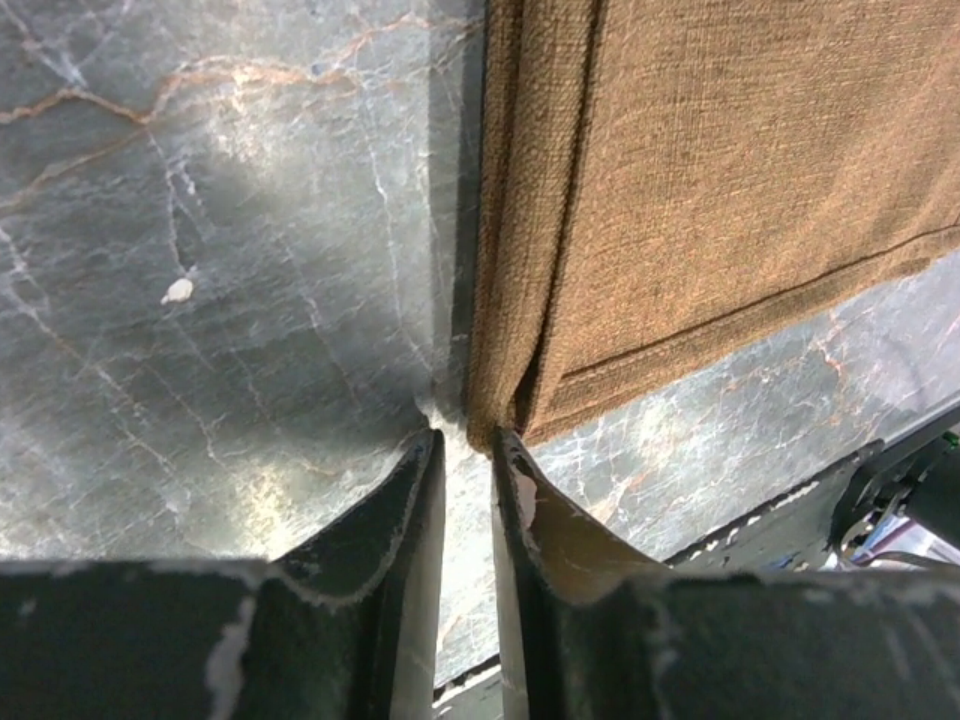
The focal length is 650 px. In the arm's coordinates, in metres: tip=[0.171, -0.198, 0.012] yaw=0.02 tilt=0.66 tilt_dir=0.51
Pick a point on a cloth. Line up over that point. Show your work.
Cloth: at (743, 150)
Going straight down, the gripper lands at: (456, 434)
Error right in the image ≈ 0.080 m
Error up in the image ≈ 0.053 m
Image right, in the arm's axes = (cos(yaw), sin(yaw)) = (cos(0.02), sin(0.02)) = (1.000, 0.020)
Image up, in the arm's axes = (-sin(yaw), cos(yaw)) = (-0.020, 1.000)
Move = error right · image right + error up · image up = 0.080 · (1.000, 0.020) + 0.053 · (-0.020, 1.000) = (0.079, 0.055) m
Goal = tip + move = (0.171, -0.198) + (0.079, 0.055) = (0.250, -0.143) m
Length of the move = √(0.079² + 0.055²) = 0.096 m
Lined up to begin with (within 0.02 m)? 0.096 ≥ 0.02, so no
